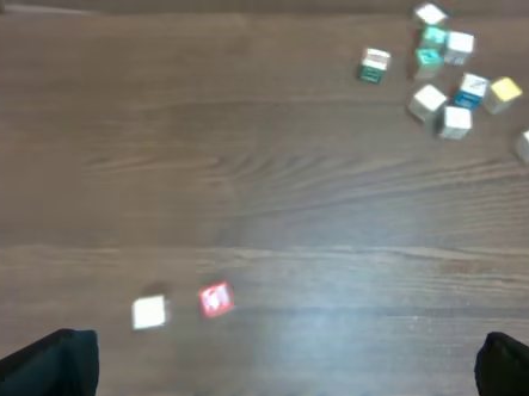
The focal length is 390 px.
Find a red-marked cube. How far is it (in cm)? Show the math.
Location: (215, 299)
Opposite edges: (201, 304), (232, 294)
Apparent span = √((232 − 201)² + (304 − 294)²) = 33 px
Real span ≈ 3.4 cm
Distance = focal length × real span ÷ apparent span = 390 × 3.4 ÷ 33 = 40.2 cm
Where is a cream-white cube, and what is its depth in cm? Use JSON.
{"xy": [149, 313], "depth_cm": 41.1}
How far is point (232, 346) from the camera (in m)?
0.428
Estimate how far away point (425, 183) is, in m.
0.495
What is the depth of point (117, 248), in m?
0.466
